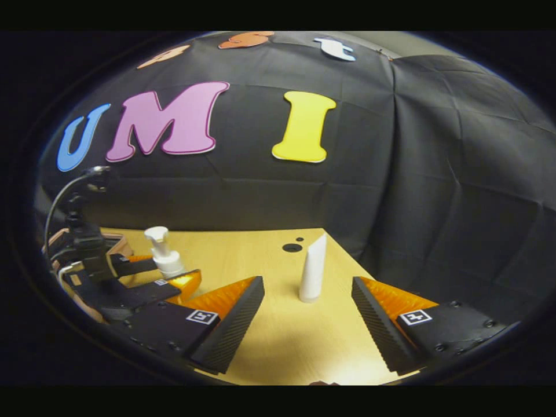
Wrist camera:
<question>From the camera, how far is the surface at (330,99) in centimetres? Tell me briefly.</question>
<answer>Looks like 47.6 cm.</answer>
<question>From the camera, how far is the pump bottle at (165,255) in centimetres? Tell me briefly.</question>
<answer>Looks like 22.1 cm.</answer>
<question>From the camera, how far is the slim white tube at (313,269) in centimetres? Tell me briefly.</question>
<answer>Looks like 25.0 cm.</answer>
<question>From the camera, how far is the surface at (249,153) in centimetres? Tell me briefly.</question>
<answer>Looks like 47.0 cm.</answer>
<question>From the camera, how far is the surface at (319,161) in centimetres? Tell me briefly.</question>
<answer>Looks like 51.8 cm.</answer>
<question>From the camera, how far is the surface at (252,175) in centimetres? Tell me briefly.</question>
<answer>Looks like 49.3 cm.</answer>
